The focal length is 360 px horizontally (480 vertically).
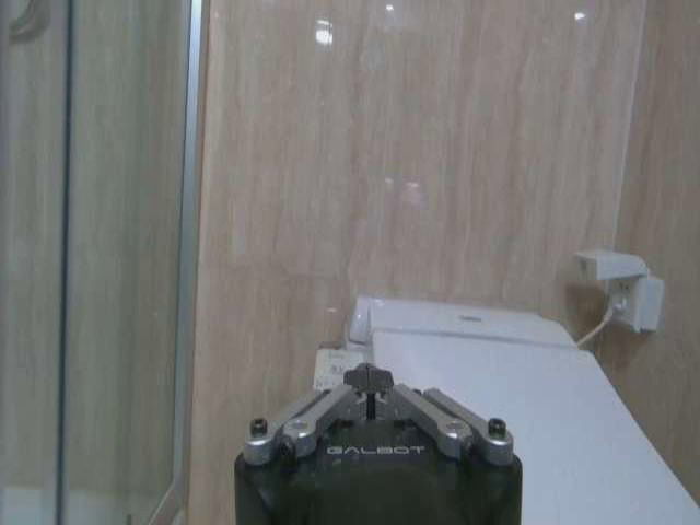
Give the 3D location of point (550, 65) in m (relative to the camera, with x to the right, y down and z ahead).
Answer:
(0.487, -0.380, 0.870)

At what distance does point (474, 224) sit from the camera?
34.87 inches

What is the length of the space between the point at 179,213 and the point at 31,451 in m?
0.44

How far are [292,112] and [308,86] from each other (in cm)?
5.9

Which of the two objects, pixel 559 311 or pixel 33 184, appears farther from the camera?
pixel 559 311

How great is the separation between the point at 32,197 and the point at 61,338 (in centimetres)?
14.5

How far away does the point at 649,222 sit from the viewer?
0.82 metres

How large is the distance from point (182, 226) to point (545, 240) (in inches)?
35.04

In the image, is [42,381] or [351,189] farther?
[351,189]

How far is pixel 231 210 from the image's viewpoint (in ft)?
2.78

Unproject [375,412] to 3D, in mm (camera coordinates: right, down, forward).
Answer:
(10, 48, 159)

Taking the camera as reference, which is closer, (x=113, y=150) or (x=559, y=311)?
(x=113, y=150)

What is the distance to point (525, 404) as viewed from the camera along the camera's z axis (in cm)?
49.3

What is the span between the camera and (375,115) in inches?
33.43

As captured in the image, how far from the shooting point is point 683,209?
745 millimetres

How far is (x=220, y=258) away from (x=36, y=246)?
414mm

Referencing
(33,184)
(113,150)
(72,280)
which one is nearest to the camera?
(33,184)

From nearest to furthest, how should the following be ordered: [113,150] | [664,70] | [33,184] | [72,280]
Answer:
[33,184] → [72,280] → [113,150] → [664,70]

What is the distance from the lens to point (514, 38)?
0.86m

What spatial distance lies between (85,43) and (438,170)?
2.276 ft

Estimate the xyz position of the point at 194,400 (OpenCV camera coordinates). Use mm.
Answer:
(-395, 244, 870)

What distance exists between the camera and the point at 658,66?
0.83 metres

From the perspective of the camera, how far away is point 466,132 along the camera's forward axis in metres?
0.87
